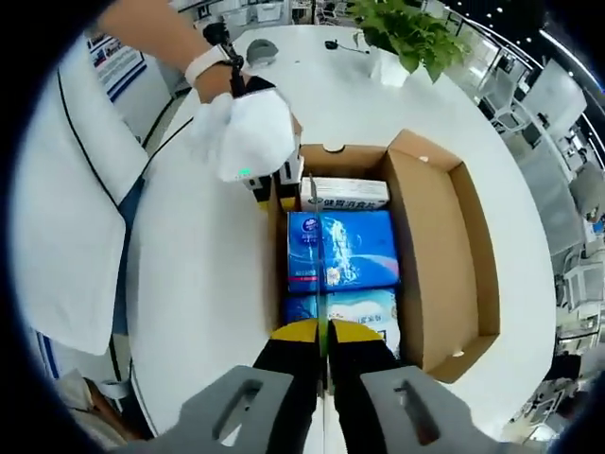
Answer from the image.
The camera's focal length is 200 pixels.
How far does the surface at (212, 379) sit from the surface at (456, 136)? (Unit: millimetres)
About 758 mm apart.
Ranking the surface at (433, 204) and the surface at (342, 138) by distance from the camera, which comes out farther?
The surface at (342, 138) lies farther out.
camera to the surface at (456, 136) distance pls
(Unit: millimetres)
Somewhere near 420 mm.
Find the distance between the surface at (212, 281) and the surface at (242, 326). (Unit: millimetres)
About 77 mm.
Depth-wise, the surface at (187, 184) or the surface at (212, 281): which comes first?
It's the surface at (212, 281).
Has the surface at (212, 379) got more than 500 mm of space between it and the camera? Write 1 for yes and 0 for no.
0
